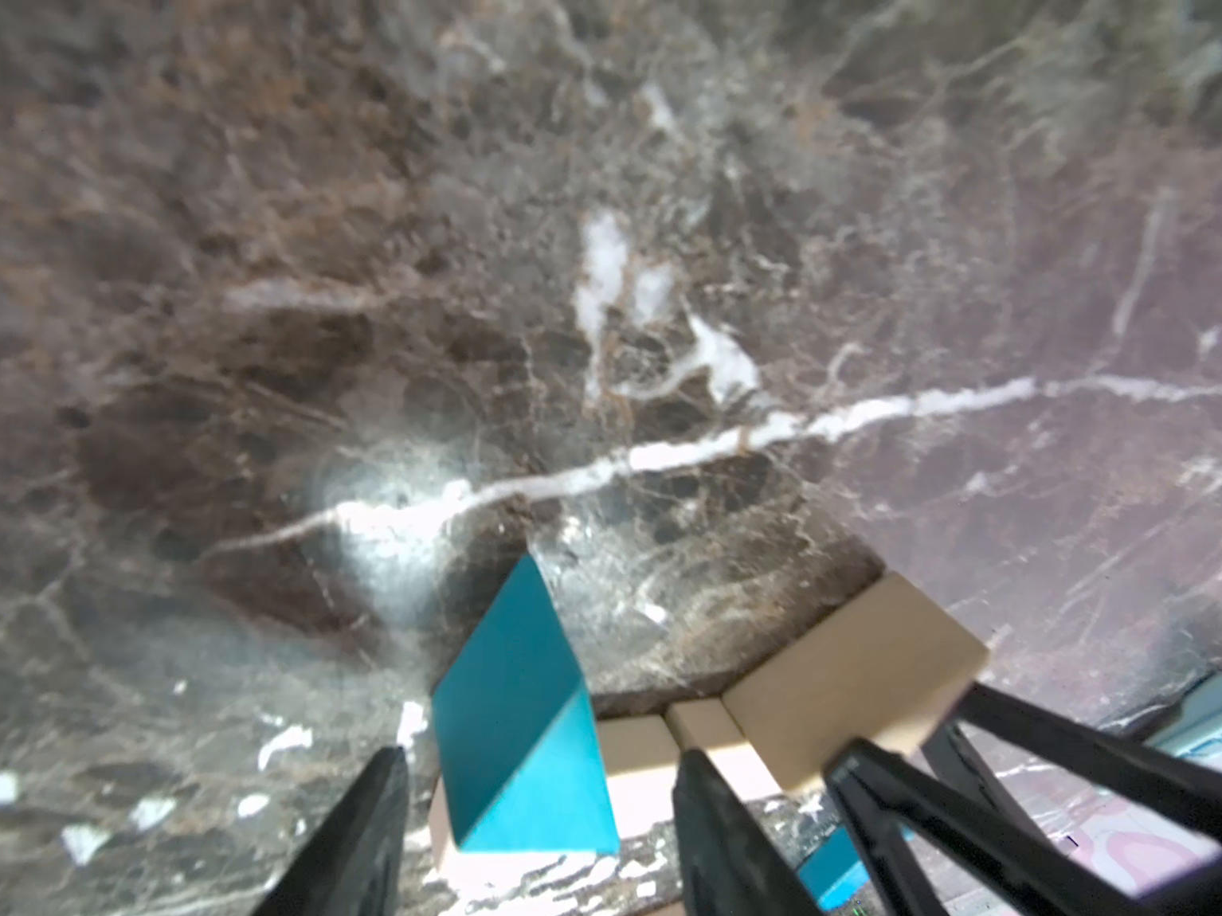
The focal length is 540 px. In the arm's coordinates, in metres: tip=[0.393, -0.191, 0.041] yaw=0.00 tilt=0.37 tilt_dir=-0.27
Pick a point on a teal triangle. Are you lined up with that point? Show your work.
Teal triangle: at (522, 730)
Spot straight below the gripper: (541, 781)
Error right in the picture: about -0.004 m
Error up in the picture: about 0.016 m
Picture right, in the arm's axes = (cos(yaw), sin(yaw)) = (cos(0.00), sin(0.00)) = (1.000, 0.000)
Picture up, in the arm's axes = (-sin(yaw), cos(yaw)) = (0.000, 1.000)
Move = error right * picture right + error up * picture up = -0.004 * (1.000, 0.000) + 0.016 * (0.000, 1.000) = (-0.004, 0.016) m
Target = tip + move = (0.393, -0.191) + (-0.004, 0.016) = (0.389, -0.175) m
Length of the move = sqrt((-0.004)^2 + 0.016^2) = 0.016 m
Lined up (within 0.02 m)? 0.016 < 0.02, so yes
